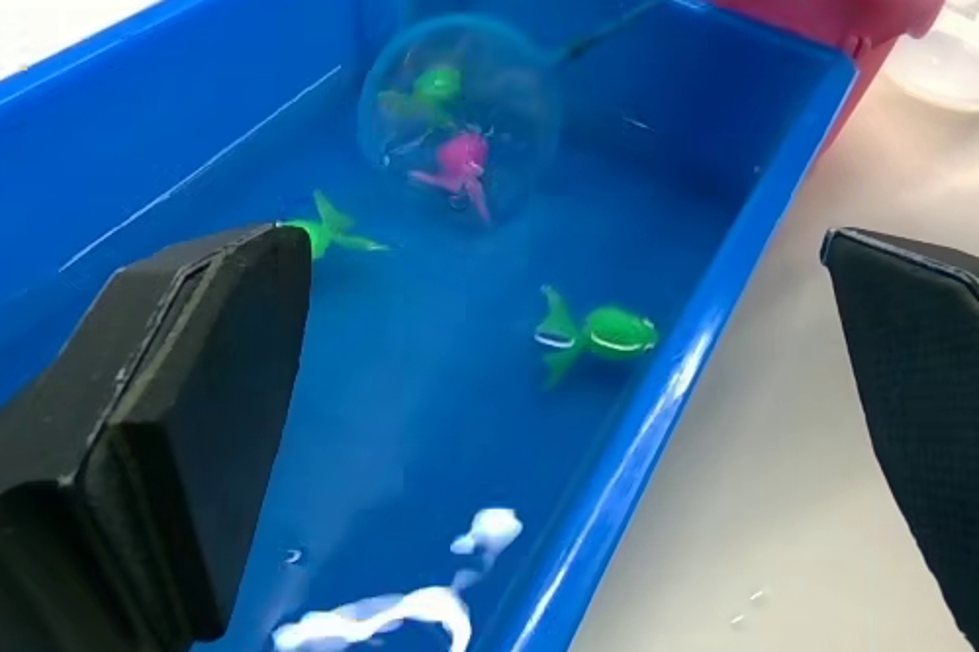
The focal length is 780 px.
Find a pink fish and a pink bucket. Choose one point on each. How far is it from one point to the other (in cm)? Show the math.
Pink fish: at (461, 157), depth ≈ 28.6 cm
Pink bucket: at (856, 4), depth ≈ 27.5 cm
Difference across the image ≈ 15.2 cm
Depth difference = 28.6 − 27.5 = 1.1 cm
Straight-line distance = √(difference across the image² + depth difference²) = √(15.2² + 1.1²) = 15.2 cm
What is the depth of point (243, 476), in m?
0.073
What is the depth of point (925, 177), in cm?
37.5
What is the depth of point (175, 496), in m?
0.061
